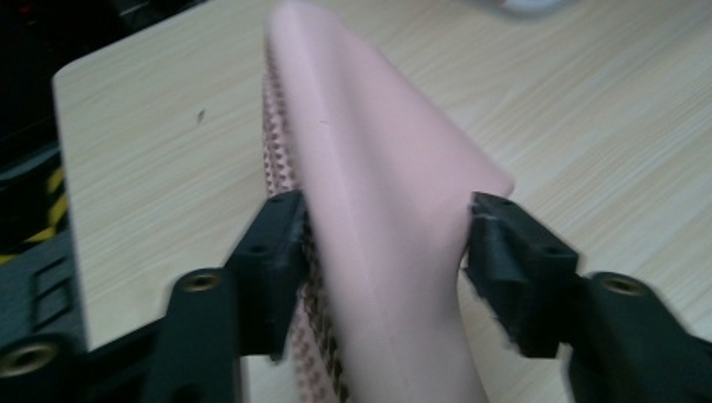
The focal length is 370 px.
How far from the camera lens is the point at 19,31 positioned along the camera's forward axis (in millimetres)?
1190

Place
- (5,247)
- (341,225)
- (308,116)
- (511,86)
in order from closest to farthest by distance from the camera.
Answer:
(341,225) → (308,116) → (511,86) → (5,247)

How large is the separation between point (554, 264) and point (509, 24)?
0.30 meters

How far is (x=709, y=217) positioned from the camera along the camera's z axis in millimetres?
177

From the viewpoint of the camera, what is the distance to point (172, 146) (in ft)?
0.93

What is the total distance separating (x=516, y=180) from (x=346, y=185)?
0.475ft

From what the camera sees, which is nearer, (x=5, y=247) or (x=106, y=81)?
(x=106, y=81)

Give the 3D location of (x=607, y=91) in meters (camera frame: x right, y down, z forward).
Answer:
(0.165, -0.072, 0.238)

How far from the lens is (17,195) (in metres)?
1.27

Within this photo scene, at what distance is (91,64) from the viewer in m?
0.40

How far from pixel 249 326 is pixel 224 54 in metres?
0.35

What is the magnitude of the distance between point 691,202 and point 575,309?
0.559 ft

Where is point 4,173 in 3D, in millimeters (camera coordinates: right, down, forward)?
(-1314, -104, 1353)

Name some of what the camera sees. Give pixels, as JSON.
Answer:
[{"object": "slipper", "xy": [378, 168]}]

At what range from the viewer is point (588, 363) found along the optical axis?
0.07 meters

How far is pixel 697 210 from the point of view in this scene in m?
0.18

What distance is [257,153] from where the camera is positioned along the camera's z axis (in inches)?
10.24

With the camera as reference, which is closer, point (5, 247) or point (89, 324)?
point (89, 324)
